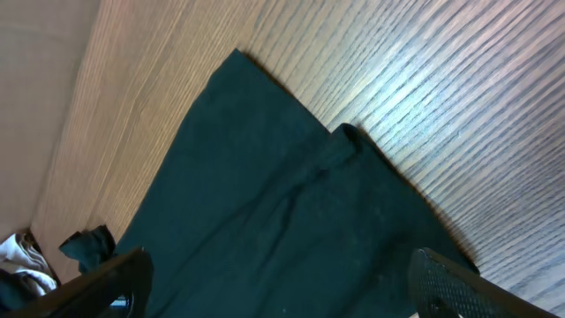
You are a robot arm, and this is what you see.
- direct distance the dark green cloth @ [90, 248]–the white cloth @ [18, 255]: 12.9 in.
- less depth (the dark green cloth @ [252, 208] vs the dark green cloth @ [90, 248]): The dark green cloth @ [252, 208].
